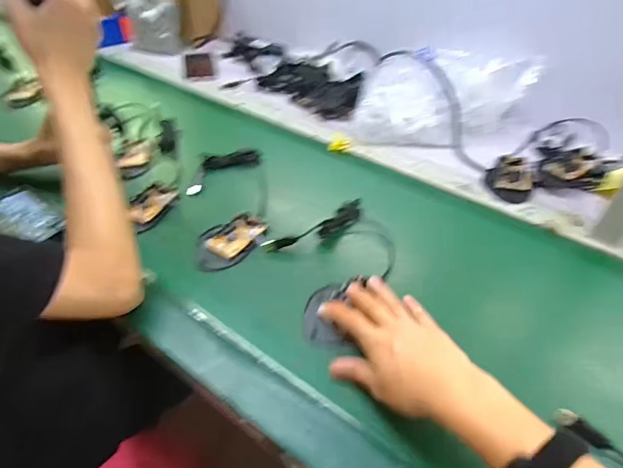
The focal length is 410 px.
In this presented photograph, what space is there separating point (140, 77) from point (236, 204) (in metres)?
0.46

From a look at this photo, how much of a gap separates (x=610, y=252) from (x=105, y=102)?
2.865ft

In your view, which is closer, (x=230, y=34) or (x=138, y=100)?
(x=138, y=100)

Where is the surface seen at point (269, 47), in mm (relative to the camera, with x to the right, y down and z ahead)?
(-97, -431, 1008)

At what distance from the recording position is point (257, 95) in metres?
0.86

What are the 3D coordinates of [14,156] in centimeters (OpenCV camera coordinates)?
(-40.6, -10.4, 58.9)

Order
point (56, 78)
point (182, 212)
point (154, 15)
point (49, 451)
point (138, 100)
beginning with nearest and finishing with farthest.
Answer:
point (56, 78) < point (182, 212) < point (49, 451) < point (138, 100) < point (154, 15)

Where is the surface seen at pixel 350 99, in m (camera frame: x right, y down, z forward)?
(0.074, -0.250, 0.799)

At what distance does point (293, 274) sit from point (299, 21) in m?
0.71

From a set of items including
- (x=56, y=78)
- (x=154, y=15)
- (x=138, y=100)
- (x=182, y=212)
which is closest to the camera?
(x=56, y=78)

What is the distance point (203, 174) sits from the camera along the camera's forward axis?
65.6 cm

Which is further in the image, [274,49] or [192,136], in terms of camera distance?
[274,49]

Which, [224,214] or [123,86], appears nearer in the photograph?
[224,214]

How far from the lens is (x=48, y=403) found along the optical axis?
0.67 metres

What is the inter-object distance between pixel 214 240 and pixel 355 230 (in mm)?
199

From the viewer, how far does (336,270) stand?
0.57 m

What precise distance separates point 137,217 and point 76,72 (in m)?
0.18

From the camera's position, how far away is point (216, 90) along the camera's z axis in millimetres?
872

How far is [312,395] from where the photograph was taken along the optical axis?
1.354ft

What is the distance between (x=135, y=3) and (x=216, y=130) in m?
0.45

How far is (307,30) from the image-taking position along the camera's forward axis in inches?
39.62

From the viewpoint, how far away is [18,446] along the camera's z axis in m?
0.64

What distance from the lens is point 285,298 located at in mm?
556
